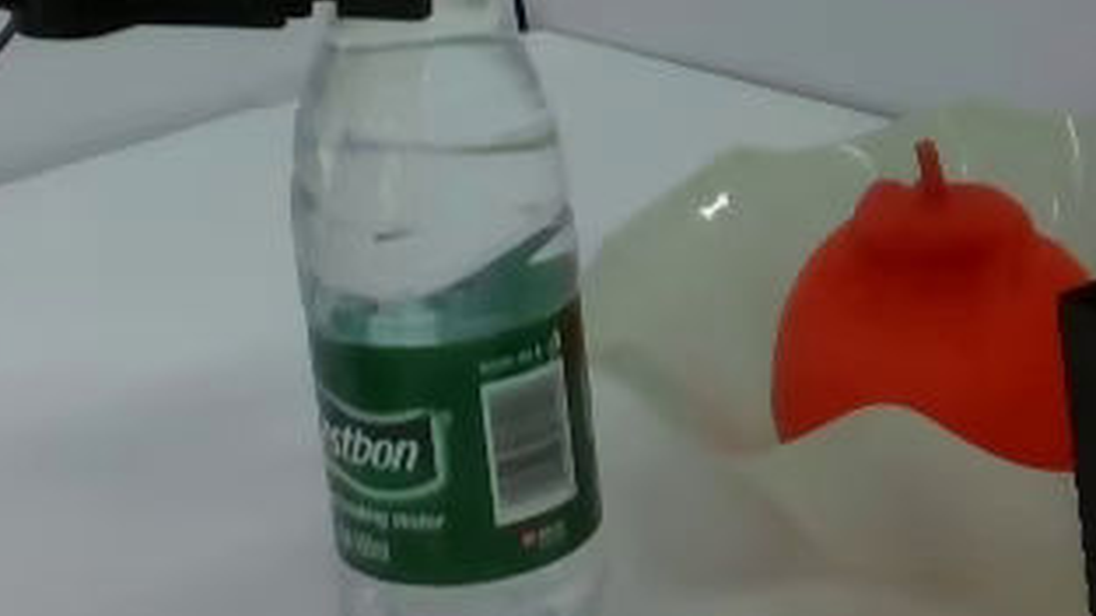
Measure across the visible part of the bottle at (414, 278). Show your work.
Real size ≈ 5.7 cm
Edge pixels: (302, 288), (574, 264)
Apparent size = sqrt((574 - 302)^2 + (288 - 264)^2) = 273 px
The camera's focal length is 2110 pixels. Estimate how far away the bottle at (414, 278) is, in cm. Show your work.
Depth = focal length * real size / apparent size = 2110 * 5.7 / 273 = 44.1 cm
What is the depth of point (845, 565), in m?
0.48
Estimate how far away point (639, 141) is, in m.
0.83
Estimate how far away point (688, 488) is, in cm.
54.1
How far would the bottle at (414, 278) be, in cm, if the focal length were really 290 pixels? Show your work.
Depth = focal length * real size / apparent size = 290 * 5.7 / 273 = 6.1 cm
